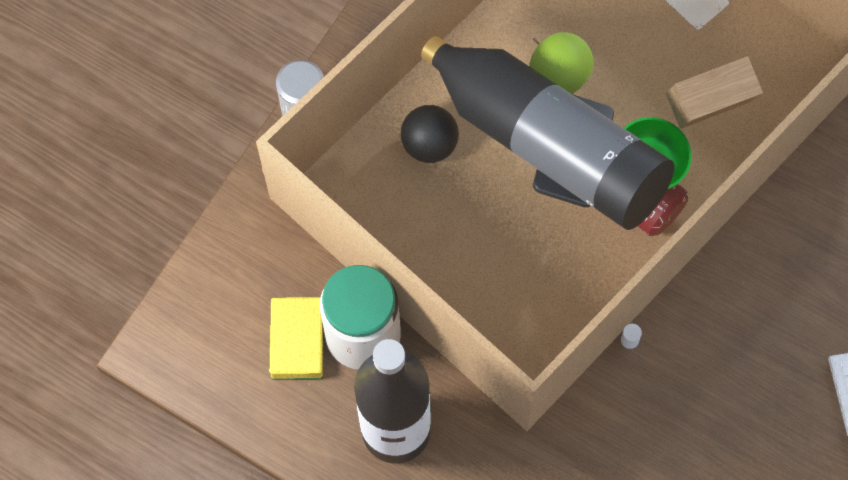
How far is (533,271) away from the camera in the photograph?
83.84 inches

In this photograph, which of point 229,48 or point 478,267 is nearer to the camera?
point 478,267

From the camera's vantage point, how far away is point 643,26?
2.230 m

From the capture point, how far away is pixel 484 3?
7.355 ft

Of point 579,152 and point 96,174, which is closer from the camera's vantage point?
point 579,152

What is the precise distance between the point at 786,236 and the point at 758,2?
0.966 feet

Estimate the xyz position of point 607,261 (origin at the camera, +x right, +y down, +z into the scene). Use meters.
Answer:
(0.208, 0.024, 2.133)

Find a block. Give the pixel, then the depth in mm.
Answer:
(714, 92), 2032 mm

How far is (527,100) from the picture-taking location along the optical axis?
2.018m

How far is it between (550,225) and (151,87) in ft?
3.390

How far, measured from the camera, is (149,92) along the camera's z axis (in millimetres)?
2974

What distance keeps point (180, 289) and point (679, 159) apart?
579 millimetres

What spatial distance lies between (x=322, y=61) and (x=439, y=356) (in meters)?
0.386

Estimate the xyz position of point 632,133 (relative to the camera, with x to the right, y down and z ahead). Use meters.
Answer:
(0.232, -0.118, 2.095)

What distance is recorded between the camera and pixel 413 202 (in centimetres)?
215.8

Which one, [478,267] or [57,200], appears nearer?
[478,267]

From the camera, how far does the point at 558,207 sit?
2.155 meters

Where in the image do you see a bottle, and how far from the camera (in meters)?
(393, 403), 1.862 meters

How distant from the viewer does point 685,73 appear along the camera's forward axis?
7.248 ft
